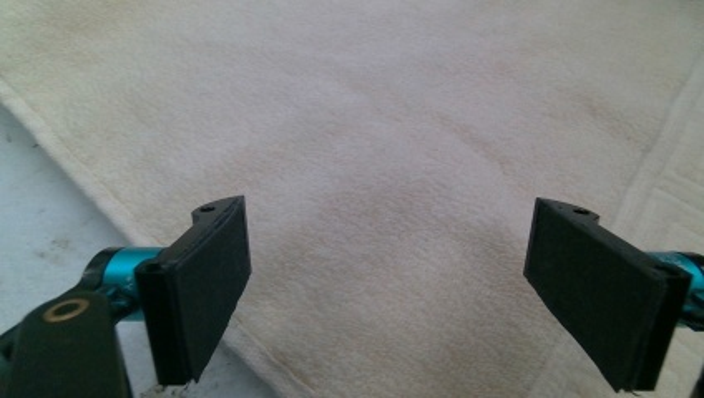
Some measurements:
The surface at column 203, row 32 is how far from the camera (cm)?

18.4 cm

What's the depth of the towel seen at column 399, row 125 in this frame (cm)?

16.4 cm

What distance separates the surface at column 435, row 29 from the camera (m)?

0.197 m

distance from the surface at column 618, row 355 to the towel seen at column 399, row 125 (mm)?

119 mm

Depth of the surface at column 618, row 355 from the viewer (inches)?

2.7 in

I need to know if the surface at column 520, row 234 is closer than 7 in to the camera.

yes

